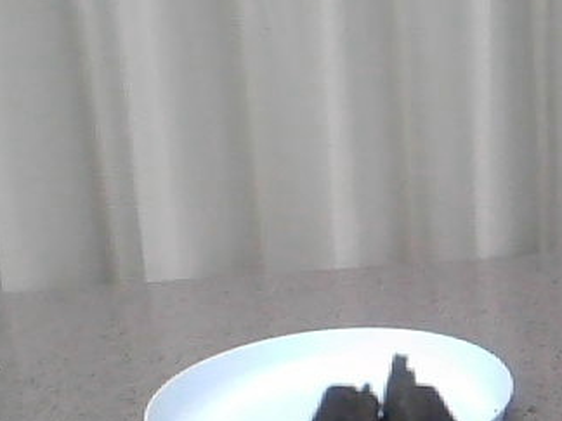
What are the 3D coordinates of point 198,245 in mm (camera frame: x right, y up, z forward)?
(-73, -31, 776)

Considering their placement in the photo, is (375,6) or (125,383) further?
(375,6)

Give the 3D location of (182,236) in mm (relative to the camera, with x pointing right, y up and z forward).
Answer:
(-86, -23, 770)

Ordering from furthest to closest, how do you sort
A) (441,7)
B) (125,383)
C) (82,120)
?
(82,120) > (441,7) > (125,383)

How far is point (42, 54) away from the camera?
76.4cm

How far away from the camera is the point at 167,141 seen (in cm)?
75.2

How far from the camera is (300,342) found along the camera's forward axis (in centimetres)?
51.5

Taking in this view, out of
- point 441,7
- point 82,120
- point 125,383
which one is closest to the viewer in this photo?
point 125,383

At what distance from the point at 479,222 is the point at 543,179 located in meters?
0.071

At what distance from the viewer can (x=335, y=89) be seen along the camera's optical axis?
28.99 inches

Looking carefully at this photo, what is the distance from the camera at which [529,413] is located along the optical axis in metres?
0.419

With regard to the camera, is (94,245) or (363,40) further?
(94,245)

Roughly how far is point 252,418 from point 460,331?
0.174 m

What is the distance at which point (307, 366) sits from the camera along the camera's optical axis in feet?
1.659

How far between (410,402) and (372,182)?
0.652 m

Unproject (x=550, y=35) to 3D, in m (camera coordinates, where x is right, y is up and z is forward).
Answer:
(0.234, 0.153, 0.728)

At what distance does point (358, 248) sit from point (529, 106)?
0.198m

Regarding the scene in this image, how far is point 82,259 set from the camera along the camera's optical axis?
798mm

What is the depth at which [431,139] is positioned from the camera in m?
0.752

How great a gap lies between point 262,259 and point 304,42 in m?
0.199

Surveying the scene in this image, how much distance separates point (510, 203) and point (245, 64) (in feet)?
0.868

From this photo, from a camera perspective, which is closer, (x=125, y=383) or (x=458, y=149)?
(x=125, y=383)

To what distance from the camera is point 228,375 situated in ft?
1.603
